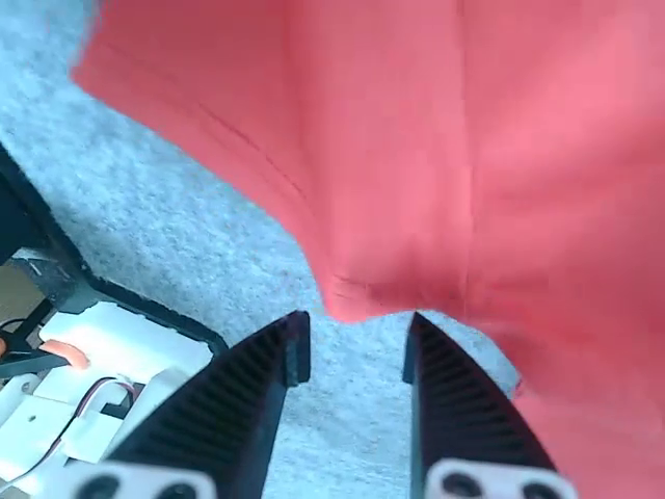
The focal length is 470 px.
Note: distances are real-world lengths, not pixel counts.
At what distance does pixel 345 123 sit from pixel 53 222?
0.453 ft

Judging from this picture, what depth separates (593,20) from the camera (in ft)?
0.307

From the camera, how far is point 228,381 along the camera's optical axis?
0.328 feet

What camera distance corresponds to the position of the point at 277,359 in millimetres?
111

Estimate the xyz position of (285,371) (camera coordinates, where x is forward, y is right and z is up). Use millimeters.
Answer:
(116, -14, -30)

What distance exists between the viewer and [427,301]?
0.486ft

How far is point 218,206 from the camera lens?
0.157 m

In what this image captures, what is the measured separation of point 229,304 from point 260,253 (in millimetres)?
39

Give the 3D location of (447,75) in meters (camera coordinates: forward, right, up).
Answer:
(0.104, 0.023, 0.039)

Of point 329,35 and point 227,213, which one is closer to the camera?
point 329,35

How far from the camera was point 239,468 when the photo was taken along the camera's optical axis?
0.260 ft

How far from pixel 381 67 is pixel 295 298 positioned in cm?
10.0

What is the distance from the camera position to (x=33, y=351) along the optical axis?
8.75 inches

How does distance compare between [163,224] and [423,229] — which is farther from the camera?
[163,224]

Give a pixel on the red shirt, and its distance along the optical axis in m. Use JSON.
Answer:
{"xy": [468, 156], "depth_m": 0.115}

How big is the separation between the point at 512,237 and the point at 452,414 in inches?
2.19

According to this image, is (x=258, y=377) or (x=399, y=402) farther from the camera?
(x=399, y=402)

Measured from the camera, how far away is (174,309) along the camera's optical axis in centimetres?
21.0
